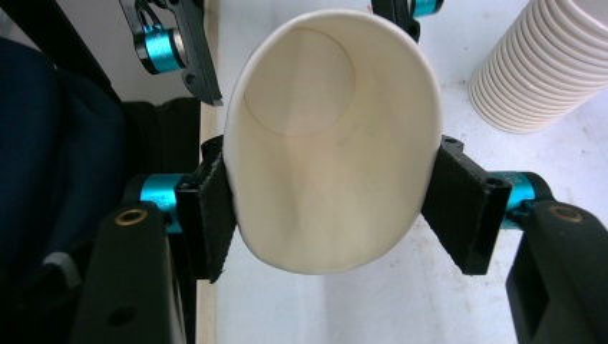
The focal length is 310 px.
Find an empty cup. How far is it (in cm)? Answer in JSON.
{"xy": [330, 144], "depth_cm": 14.8}
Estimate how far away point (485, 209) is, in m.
0.078
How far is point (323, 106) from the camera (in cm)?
14.2
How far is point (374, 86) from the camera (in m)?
0.118
